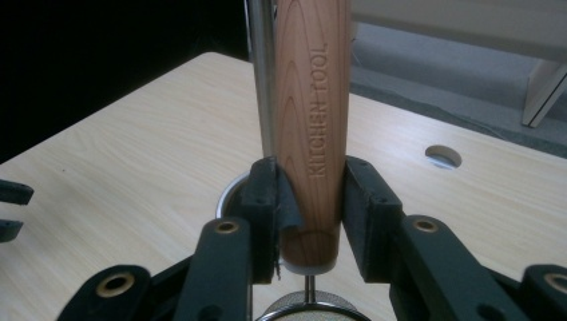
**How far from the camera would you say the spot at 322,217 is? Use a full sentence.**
Judging by eye, the spot at 322,217 is 0.10 metres from the camera.

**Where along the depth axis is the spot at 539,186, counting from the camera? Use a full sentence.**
Relative to the camera, the spot at 539,186 sits at a depth of 0.38 metres.

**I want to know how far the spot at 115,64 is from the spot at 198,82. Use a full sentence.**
The vector from the spot at 115,64 to the spot at 198,82 has a length of 0.79 metres.

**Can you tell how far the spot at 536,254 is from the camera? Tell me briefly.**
The spot at 536,254 is at a depth of 0.31 metres.

